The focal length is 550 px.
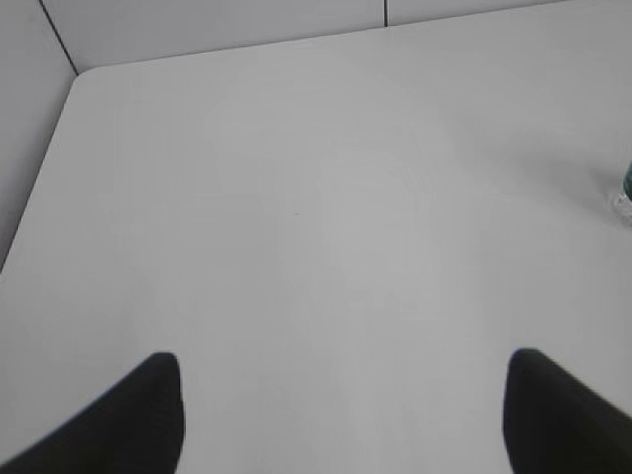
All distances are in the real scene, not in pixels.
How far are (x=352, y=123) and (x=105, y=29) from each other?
0.319 m

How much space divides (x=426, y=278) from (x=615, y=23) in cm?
39.9

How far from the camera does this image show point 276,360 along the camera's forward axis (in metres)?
0.369

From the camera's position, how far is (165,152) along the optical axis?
53.6cm

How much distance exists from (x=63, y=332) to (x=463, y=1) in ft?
1.758

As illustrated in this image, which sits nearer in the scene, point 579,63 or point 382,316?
point 382,316

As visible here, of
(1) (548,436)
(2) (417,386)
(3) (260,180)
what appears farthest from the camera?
(3) (260,180)

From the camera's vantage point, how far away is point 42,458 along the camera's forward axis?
7.7 cm

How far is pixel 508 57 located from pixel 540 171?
0.560 ft

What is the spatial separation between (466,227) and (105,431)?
0.371 meters

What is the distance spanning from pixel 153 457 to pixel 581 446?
7.0cm

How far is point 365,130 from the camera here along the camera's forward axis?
51.9cm

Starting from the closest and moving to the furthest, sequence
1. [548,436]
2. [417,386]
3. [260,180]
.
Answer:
[548,436] < [417,386] < [260,180]

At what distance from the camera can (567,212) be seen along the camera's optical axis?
1.380 ft

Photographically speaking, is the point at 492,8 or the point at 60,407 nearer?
the point at 60,407

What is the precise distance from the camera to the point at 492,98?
52.3 centimetres

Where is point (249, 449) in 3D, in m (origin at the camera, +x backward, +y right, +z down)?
(-0.333, -0.039, 0.126)

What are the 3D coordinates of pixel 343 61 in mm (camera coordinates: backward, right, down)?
(-605, 30, -193)

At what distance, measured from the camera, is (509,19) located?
61.3 cm

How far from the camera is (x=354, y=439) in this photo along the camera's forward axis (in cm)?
32.8

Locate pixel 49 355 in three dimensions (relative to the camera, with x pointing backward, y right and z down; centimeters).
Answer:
(-39.6, -18.6, 8.2)

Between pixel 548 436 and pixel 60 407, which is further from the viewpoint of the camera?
pixel 60 407

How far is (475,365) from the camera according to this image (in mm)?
349
